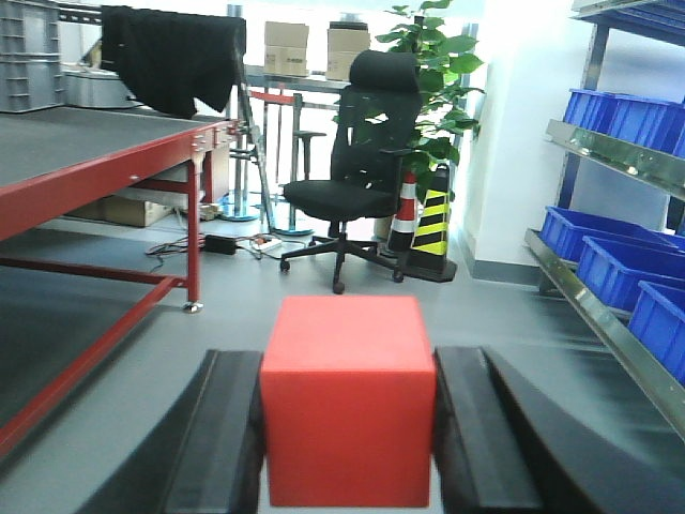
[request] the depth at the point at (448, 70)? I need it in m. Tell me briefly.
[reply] About 3.00 m from the camera.
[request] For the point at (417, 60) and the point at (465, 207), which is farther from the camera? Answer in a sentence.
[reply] The point at (465, 207) is deeper.
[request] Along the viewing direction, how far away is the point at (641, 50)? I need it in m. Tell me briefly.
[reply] Roughly 2.40 m.
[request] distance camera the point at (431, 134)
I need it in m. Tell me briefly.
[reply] Approximately 3.22 m.
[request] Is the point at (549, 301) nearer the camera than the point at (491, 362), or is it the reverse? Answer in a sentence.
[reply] The point at (491, 362) sits closer.
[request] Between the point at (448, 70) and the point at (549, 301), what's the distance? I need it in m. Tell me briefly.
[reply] roughly 1.38 m
